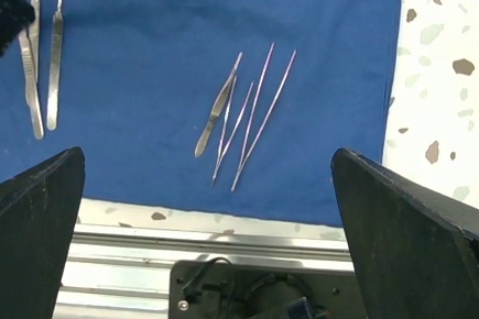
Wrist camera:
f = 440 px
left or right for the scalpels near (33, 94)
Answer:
Left!
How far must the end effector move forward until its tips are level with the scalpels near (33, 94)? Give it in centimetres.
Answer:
Around 18.1 centimetres to go.
